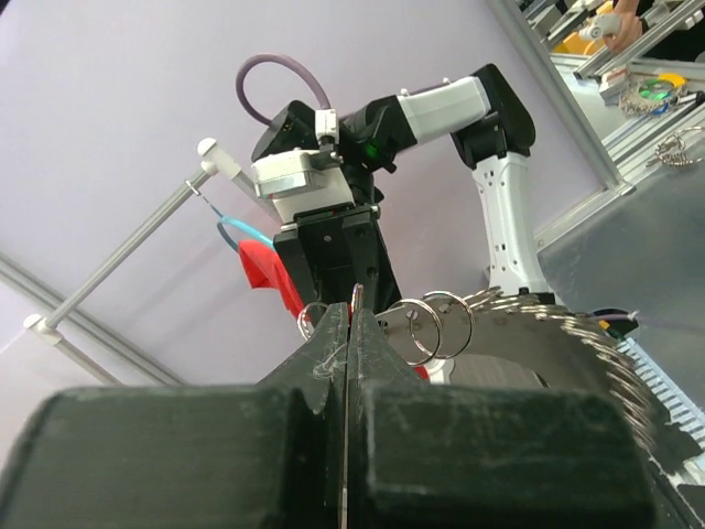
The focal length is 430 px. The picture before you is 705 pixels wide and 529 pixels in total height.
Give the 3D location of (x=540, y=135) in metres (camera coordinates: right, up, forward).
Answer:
(0.341, 0.239, 0.781)

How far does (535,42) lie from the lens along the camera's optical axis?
0.69 metres

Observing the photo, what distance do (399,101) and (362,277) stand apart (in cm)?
21.7

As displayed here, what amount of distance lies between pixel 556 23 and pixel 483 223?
0.40m

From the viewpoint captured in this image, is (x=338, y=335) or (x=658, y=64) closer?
(x=338, y=335)

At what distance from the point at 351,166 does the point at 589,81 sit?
1.07m

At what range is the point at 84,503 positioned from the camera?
30 millimetres

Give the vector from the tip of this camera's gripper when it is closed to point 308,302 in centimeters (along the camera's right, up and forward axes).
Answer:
(-3.2, -1.2, 19.3)

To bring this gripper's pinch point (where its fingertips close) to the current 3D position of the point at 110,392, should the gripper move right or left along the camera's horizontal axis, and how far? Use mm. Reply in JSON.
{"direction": "left", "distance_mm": 18}

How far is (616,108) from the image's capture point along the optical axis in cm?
98.1

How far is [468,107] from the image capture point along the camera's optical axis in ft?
1.75

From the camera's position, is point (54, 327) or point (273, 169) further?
point (54, 327)

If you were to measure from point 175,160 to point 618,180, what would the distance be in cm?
82.4

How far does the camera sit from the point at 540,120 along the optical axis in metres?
0.77

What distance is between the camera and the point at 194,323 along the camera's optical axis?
38.09 inches

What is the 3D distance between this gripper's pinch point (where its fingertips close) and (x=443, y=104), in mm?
425

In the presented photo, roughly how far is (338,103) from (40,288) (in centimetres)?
72.3

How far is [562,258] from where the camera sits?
2.547 ft

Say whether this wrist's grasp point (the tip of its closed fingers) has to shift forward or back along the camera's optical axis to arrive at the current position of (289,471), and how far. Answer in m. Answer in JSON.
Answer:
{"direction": "back", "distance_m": 0.111}

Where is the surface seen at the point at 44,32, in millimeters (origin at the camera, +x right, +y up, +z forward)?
(-496, 376, 687)

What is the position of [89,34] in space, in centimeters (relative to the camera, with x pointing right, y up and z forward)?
(-42.6, 37.5, 69.1)

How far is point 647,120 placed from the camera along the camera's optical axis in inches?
34.31

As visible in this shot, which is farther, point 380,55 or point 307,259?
point 380,55

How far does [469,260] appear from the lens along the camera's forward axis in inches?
35.94

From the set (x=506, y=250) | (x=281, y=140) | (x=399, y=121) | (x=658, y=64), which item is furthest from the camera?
(x=658, y=64)

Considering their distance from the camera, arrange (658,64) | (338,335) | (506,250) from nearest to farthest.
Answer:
(338,335), (506,250), (658,64)

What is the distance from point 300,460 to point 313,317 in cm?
29.0
